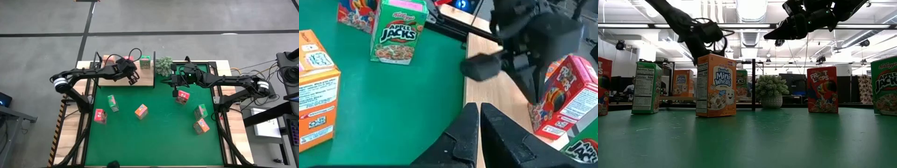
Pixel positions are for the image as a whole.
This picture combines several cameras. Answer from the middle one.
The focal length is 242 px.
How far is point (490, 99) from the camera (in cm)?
41.5
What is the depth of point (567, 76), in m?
0.366
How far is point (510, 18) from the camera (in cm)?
29.1
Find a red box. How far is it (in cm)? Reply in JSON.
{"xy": [567, 98], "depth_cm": 35.2}
